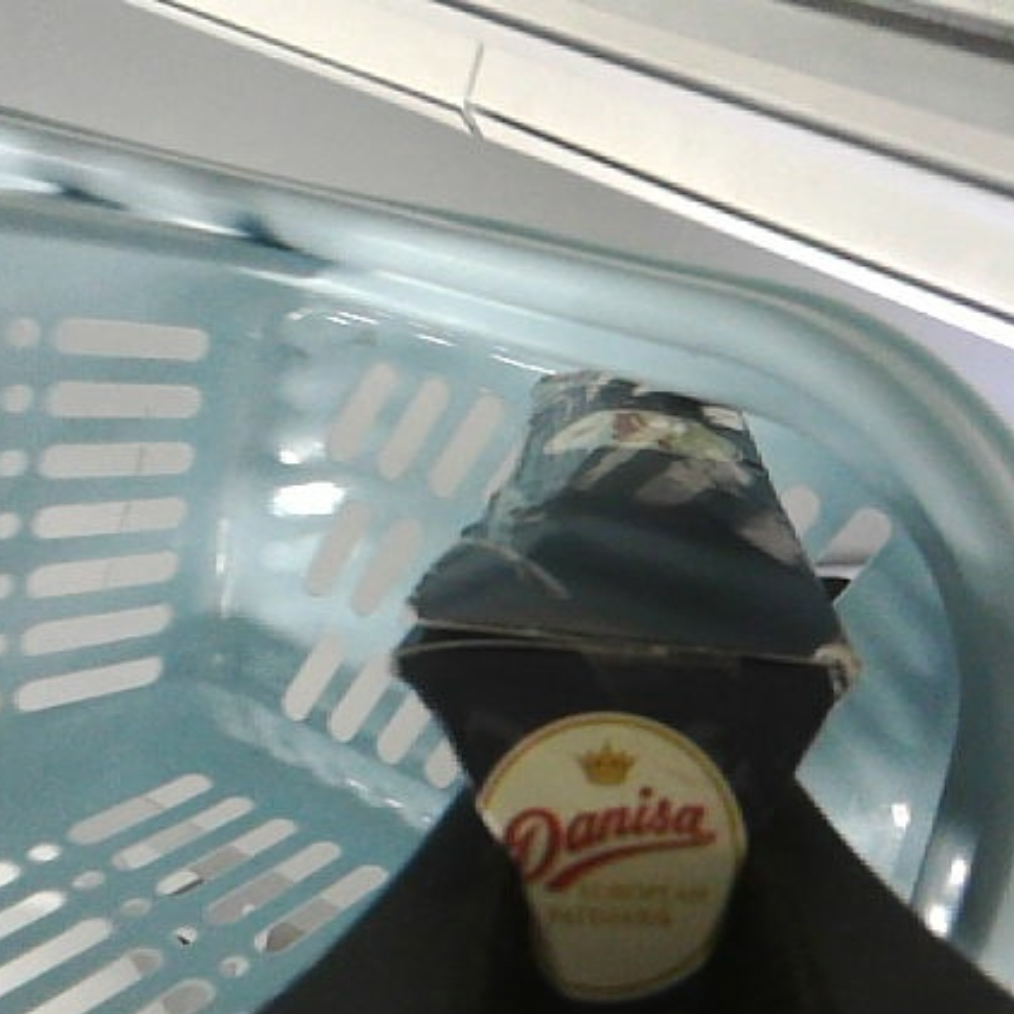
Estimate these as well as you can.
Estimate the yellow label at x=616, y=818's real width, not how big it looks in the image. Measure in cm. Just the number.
1.8
